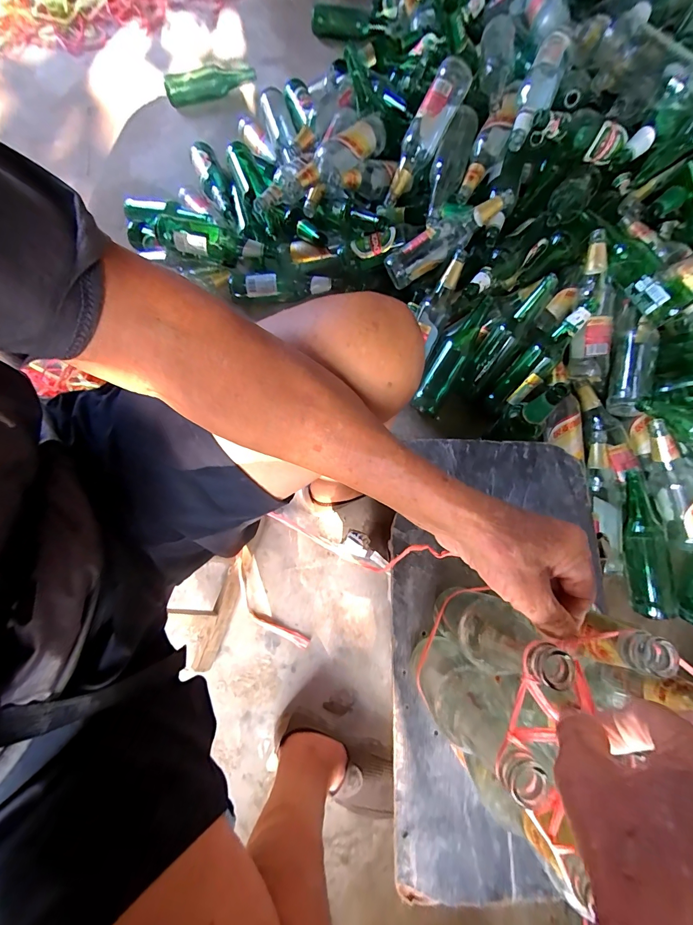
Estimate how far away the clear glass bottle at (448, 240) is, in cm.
74.9
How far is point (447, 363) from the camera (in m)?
0.741
